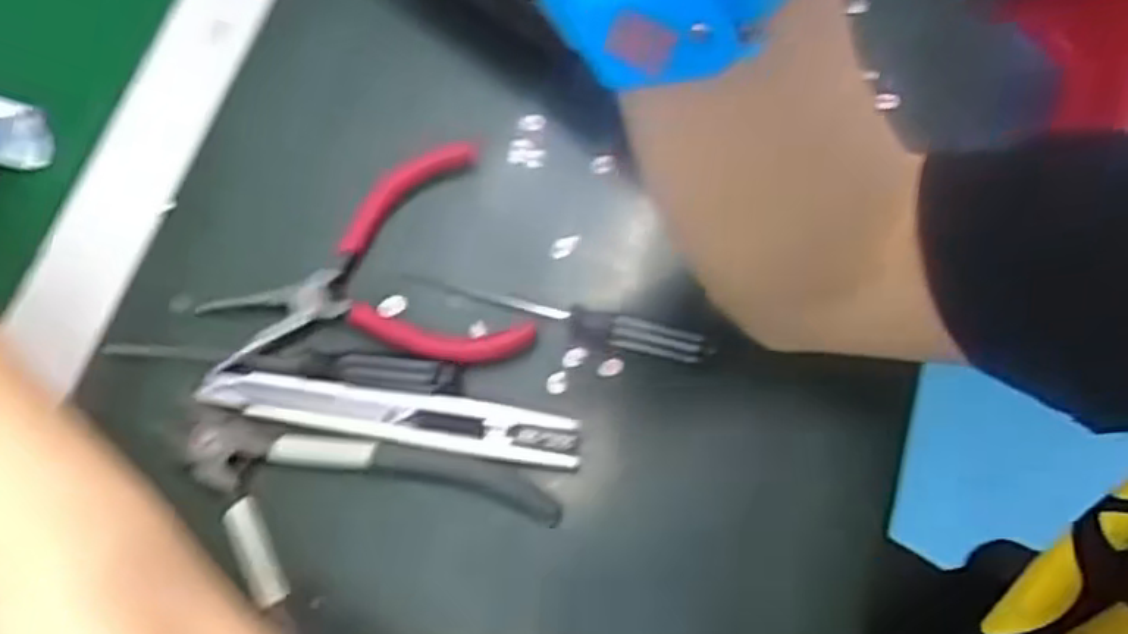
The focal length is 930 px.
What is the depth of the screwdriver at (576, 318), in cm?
35.7
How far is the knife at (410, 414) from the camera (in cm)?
34.7
